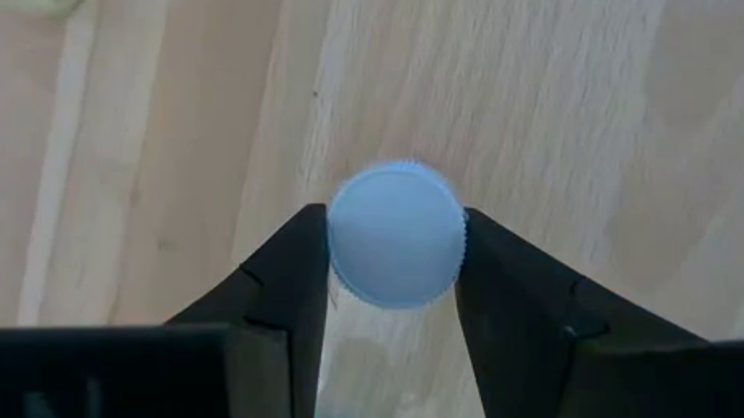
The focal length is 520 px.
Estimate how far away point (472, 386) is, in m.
0.155
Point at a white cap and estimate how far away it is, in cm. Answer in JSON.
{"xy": [397, 218], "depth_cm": 9.5}
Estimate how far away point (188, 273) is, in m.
0.217
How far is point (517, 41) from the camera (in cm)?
14.7
